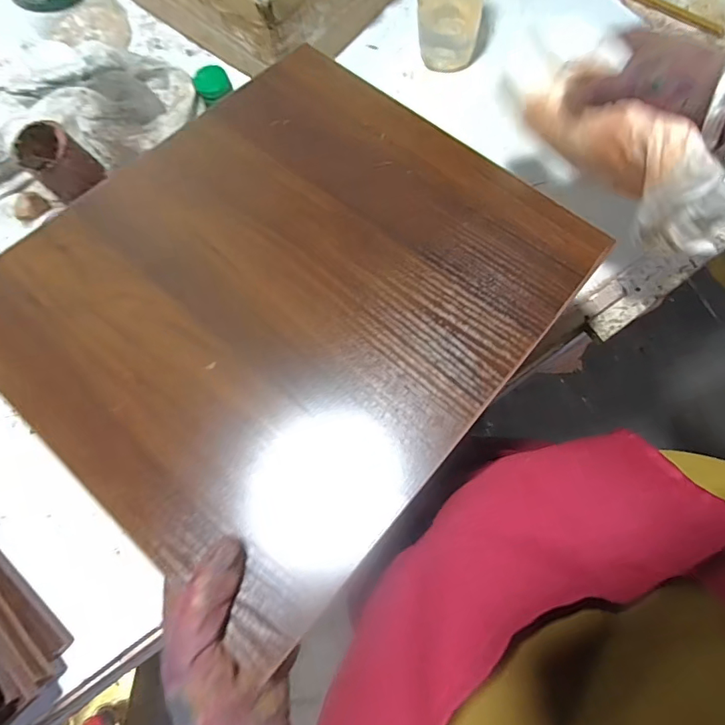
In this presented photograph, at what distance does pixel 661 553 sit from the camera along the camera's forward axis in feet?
0.604

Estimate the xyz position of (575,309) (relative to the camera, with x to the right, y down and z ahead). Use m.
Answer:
(0.239, -0.059, 0.498)

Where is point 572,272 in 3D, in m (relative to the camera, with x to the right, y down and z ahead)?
(0.161, -0.069, 0.339)

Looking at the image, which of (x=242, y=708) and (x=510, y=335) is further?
(x=510, y=335)

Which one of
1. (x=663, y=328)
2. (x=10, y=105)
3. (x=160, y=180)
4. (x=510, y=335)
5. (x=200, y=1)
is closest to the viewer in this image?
(x=510, y=335)

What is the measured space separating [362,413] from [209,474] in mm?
101

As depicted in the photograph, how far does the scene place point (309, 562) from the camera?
0.285m

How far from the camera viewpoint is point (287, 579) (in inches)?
11.11

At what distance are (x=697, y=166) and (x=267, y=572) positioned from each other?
0.389 metres

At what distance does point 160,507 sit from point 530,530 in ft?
0.712

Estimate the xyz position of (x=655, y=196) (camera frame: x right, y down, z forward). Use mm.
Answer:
(224, -127, 332)

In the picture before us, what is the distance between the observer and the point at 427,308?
1.102 feet

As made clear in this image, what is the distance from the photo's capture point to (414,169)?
1.257 feet

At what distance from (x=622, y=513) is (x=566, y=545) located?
0.032 m

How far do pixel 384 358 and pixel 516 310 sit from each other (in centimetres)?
10.3

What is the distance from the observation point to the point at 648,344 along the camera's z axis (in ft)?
4.606

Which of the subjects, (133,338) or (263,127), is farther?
(263,127)

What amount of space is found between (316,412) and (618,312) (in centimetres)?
38.3

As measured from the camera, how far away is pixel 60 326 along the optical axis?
1.156 ft

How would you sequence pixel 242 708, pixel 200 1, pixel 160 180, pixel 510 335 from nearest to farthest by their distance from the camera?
pixel 242 708
pixel 510 335
pixel 160 180
pixel 200 1

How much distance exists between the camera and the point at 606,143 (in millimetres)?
335

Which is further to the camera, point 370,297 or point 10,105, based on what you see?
point 10,105

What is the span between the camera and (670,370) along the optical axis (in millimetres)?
1374
